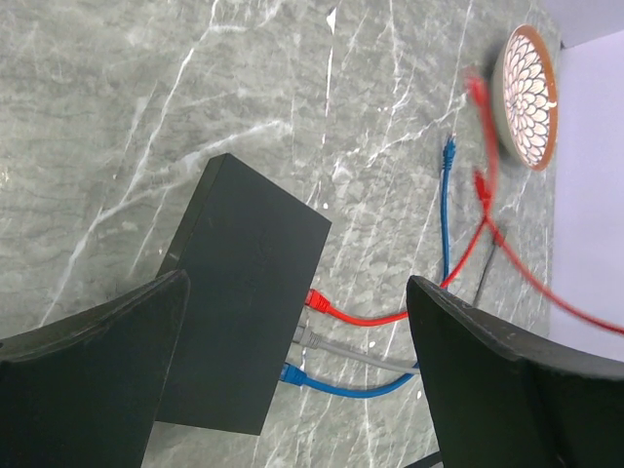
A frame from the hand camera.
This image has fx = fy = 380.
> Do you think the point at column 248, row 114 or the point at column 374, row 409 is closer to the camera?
the point at column 248, row 114
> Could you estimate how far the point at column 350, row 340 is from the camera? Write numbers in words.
three hundred forty-six millimetres
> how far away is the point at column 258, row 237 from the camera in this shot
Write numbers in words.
two hundred fifty millimetres
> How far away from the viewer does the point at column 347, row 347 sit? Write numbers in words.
three hundred forty-three millimetres
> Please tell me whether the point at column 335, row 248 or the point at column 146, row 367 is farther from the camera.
the point at column 335, row 248
